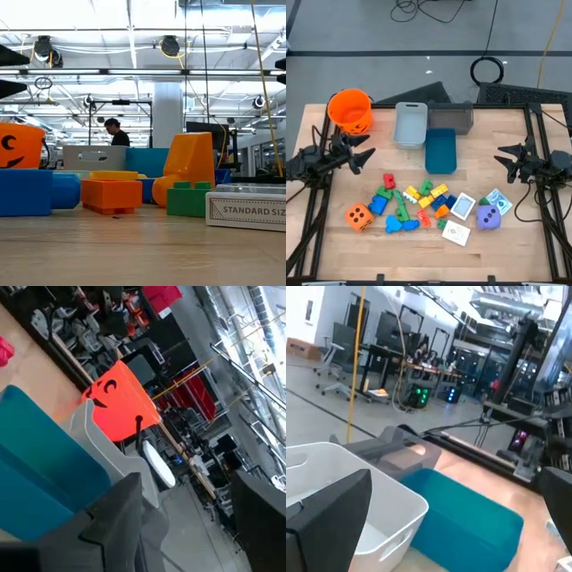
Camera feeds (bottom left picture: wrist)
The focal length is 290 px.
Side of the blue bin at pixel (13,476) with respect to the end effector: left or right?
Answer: It's left for the blue bin at pixel (13,476).
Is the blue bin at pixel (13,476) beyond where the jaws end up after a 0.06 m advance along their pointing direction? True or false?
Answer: true
